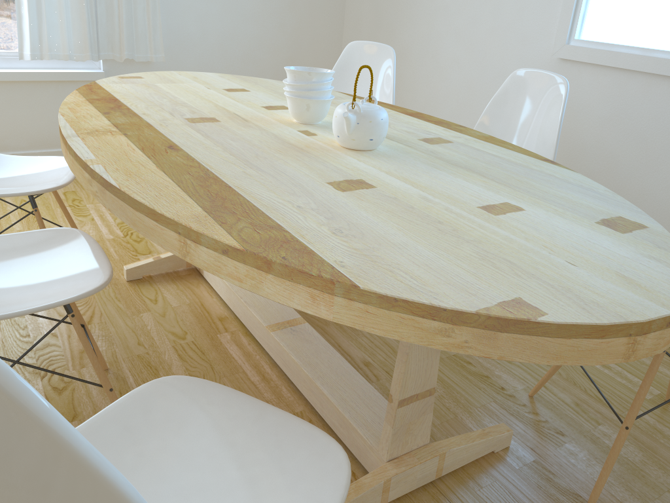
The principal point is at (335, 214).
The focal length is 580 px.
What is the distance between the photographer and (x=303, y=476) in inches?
32.1

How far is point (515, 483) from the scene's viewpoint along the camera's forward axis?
1.45 metres

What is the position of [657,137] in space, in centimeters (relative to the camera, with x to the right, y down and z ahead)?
(136, -32, 244)

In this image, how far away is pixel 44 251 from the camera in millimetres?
1407

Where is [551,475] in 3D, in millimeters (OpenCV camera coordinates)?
(553, 665, 1482)

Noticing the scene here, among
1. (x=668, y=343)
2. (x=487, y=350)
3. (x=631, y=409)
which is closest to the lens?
(x=487, y=350)

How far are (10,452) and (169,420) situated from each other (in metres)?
0.54

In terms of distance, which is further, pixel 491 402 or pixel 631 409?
pixel 491 402

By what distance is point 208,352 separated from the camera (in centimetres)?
185

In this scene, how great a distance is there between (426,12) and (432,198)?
264 cm

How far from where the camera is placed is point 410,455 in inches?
54.1

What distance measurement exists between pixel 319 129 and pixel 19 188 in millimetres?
954

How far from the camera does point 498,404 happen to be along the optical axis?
1727mm

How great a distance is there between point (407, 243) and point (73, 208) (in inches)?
93.3

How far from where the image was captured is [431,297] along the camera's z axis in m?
0.79

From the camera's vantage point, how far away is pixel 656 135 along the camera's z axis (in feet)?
8.02

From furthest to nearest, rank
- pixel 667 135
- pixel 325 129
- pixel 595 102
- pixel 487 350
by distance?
pixel 595 102
pixel 667 135
pixel 325 129
pixel 487 350

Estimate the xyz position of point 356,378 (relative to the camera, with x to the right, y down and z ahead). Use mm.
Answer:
(62, 461, 1629)

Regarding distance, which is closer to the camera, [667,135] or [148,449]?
[148,449]

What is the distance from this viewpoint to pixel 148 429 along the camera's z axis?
2.90ft

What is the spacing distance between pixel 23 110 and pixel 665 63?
3270 mm

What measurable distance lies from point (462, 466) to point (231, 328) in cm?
88
